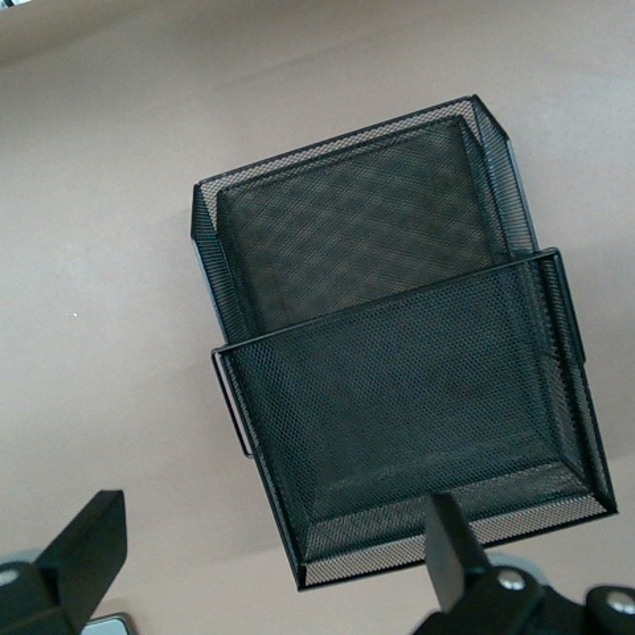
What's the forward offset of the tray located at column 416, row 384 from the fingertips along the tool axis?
35.0 centimetres
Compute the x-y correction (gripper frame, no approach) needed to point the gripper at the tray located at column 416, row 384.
11.7 centimetres to the right and 4.7 centimetres down
